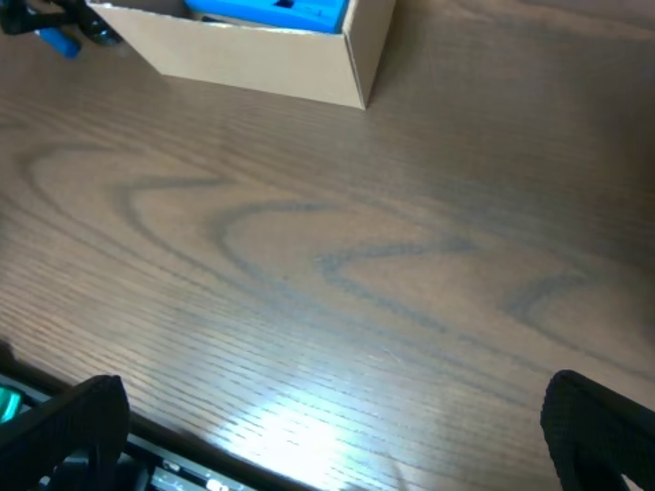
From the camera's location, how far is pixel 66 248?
38.4cm

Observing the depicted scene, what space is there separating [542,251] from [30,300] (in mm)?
418

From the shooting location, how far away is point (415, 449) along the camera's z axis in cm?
30.6

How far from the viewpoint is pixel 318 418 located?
0.322 m

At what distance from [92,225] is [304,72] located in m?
0.226

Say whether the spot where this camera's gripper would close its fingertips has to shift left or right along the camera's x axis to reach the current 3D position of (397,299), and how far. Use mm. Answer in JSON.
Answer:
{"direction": "right", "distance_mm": 51}

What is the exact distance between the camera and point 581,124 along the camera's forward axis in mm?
320

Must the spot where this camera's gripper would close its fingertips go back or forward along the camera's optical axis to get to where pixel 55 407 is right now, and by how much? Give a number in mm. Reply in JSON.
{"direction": "back", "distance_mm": 20}

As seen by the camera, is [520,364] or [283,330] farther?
[283,330]

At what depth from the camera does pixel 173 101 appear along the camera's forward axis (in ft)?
1.271

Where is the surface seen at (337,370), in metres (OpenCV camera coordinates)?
(0.007, 0.091, 0.325)

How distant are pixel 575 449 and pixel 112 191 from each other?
39.2 centimetres

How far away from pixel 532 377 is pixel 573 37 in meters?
0.254

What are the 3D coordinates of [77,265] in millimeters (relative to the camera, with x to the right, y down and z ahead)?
(-215, 17, 380)

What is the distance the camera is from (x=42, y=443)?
0.071 meters

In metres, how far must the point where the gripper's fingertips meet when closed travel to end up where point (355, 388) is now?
0.236

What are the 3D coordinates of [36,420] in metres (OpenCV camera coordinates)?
(-0.047, 0.028, 0.071)

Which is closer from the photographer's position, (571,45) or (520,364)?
(520,364)

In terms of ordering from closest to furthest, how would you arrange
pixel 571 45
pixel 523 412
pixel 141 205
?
pixel 523 412 < pixel 571 45 < pixel 141 205

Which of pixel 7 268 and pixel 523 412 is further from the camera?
pixel 7 268

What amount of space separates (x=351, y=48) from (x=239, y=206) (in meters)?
0.154

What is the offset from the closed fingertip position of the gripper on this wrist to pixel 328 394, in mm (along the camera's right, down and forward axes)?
(0, 74, 228)

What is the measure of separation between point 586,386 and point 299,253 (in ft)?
0.894

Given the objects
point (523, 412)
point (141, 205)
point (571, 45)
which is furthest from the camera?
point (141, 205)

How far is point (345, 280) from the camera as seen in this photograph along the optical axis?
0.334 m

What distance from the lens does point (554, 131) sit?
323 millimetres

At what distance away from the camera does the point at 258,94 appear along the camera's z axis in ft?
1.225
